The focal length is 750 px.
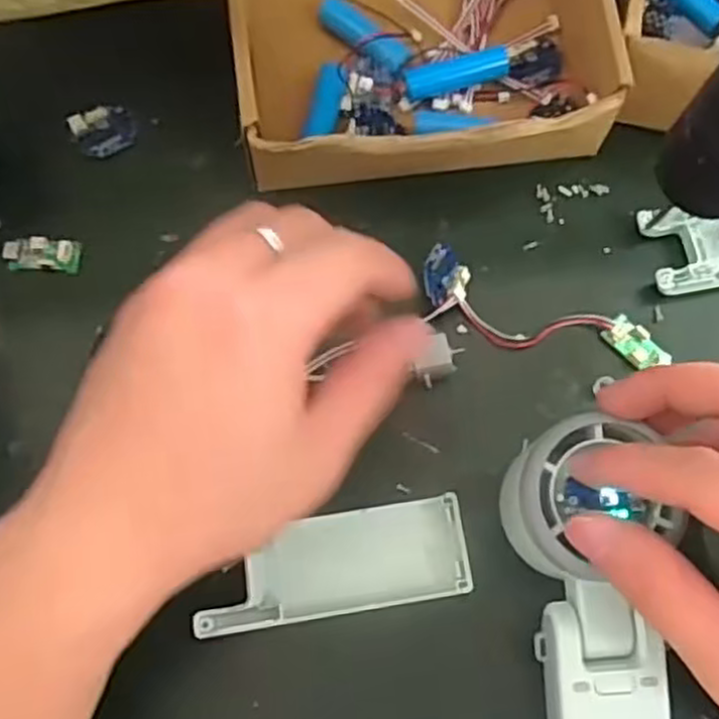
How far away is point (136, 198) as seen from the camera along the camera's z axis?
1.170 feet

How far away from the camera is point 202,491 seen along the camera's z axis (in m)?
0.21

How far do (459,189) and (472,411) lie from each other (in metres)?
0.10

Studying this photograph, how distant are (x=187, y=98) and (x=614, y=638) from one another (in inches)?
12.01

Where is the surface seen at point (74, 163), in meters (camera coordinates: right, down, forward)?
(-0.130, -0.089, 0.362)

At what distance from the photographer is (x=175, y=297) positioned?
21.2 centimetres

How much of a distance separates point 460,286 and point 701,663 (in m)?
0.18

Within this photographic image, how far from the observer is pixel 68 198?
0.36 metres

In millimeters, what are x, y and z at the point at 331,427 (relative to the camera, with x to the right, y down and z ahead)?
(-8, 22, 231)

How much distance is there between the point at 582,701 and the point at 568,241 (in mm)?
198

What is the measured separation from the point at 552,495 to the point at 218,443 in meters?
0.12

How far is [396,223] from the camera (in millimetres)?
340

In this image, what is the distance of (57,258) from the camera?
13.66 inches

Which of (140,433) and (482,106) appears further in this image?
(482,106)

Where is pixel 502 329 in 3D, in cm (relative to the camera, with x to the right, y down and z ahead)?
(6.5, -1.2, 33.0)

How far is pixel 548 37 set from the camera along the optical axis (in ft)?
1.22

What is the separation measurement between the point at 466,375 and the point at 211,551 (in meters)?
0.15

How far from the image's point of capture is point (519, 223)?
13.66 inches

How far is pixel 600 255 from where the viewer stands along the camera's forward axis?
0.34m
